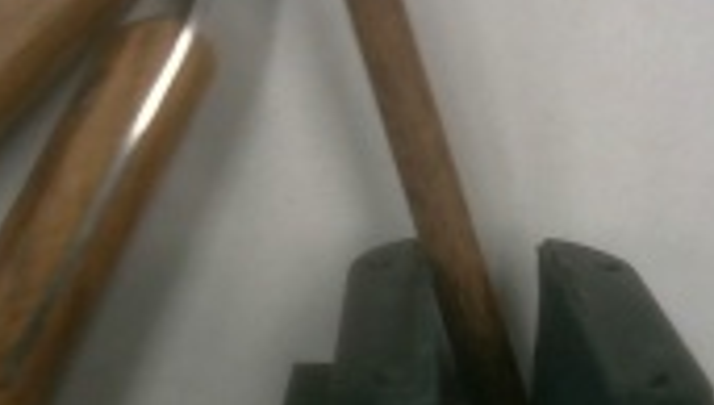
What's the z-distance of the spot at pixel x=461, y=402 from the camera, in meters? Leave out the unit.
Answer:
0.09
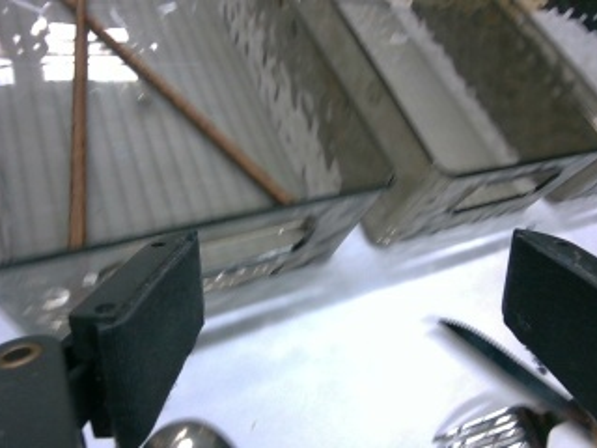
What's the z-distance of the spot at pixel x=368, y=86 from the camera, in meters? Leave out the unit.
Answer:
0.21
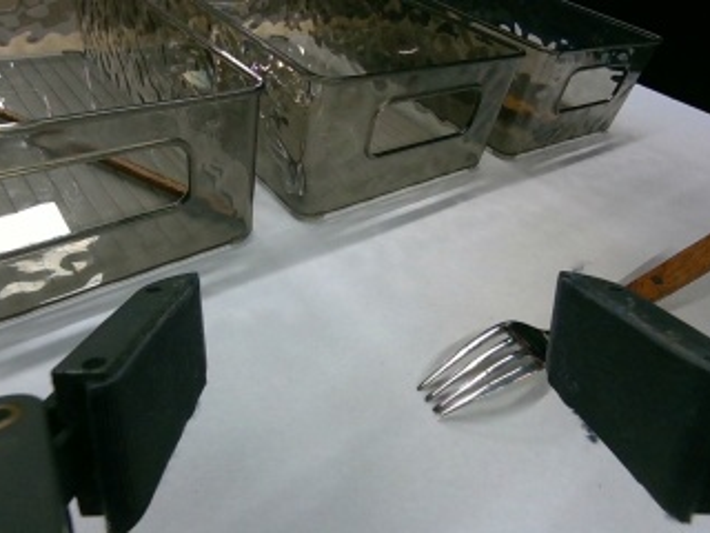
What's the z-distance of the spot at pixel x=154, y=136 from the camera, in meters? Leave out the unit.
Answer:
0.17
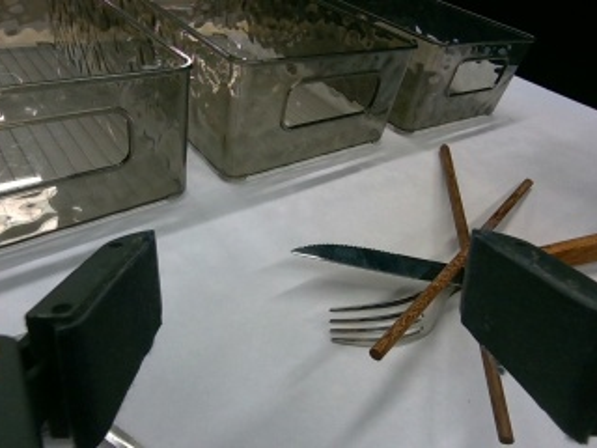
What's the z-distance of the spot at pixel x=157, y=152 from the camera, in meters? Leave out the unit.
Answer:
0.20
